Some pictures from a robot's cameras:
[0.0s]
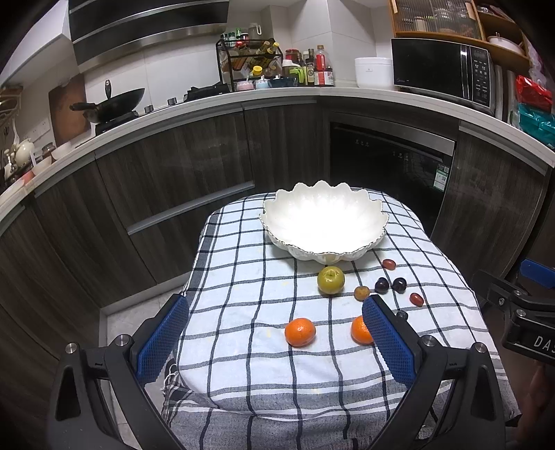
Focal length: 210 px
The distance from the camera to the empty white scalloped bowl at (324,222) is 52.2 cm.
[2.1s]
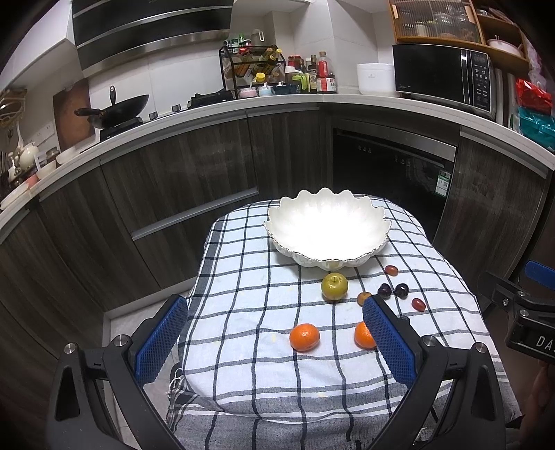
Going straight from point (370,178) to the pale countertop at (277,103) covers 49.6 cm.
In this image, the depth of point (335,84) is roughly 85.4 cm.
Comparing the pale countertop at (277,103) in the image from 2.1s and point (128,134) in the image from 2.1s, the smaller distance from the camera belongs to point (128,134) in the image from 2.1s.
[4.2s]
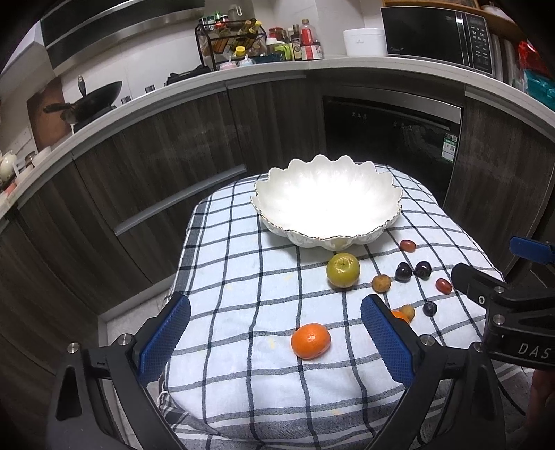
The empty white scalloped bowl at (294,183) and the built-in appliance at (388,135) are 44.1 cm apart.
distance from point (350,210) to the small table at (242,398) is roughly 37.2 cm
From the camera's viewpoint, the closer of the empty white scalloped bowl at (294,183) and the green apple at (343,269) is the green apple.
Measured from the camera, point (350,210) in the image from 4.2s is 40.8 cm away.
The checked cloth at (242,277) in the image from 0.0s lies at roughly 40.5 cm from the camera.
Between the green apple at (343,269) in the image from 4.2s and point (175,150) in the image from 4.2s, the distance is 66.0 cm.
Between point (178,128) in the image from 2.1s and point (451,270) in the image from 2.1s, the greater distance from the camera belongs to point (178,128) in the image from 2.1s.
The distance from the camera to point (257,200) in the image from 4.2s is 38.6 cm.
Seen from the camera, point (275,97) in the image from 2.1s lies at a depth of 71.1 cm.
